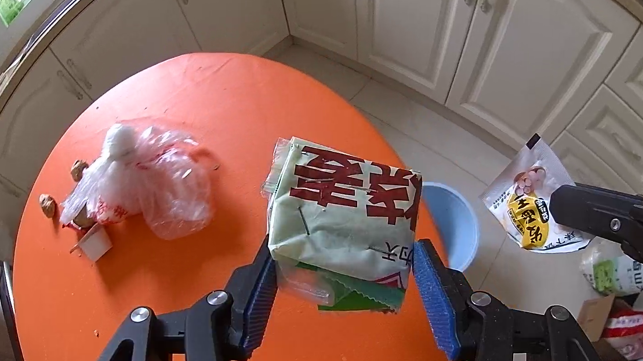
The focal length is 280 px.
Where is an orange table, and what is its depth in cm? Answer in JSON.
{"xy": [173, 278], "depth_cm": 19.0}
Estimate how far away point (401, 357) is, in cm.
16.1
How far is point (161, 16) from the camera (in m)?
0.72
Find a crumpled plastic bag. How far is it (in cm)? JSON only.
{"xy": [142, 181], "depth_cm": 19.1}
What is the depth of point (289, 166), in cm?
11.0
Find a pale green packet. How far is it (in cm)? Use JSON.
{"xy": [342, 213], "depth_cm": 10.4}
